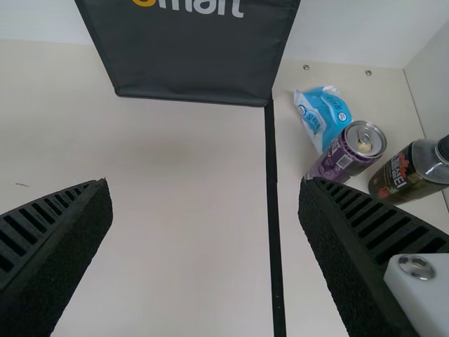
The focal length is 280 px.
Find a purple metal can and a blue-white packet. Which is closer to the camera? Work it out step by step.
Purple metal can: at (359, 145), depth: about 33.9 cm
Blue-white packet: at (325, 112), depth: about 47.3 cm
Comparison: 33.9 < 47.3
Closer to the camera: purple metal can
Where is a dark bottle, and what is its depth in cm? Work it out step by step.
Position in the image: (415, 173)
Opposite edges: (404, 148), (420, 197)
Size in pixels = sqrt((420 - 404)^2 + (197 - 148)^2) = 52 px
Physical size: about 7.5 cm
Depth = focal length * physical size / size in pixels = 280 * 7.5 / 52 = 40.4 cm
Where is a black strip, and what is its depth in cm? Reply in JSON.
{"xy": [270, 140], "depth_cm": 50.3}
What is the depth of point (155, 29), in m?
0.389
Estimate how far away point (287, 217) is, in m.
0.446
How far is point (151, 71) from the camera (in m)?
0.465
